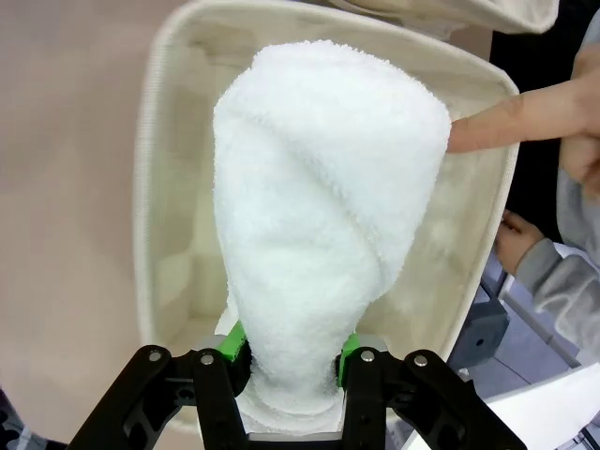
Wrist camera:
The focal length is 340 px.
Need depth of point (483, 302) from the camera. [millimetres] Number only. 1192
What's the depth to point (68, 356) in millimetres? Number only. 322
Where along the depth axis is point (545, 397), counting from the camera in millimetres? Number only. 595
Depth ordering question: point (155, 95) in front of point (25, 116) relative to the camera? yes
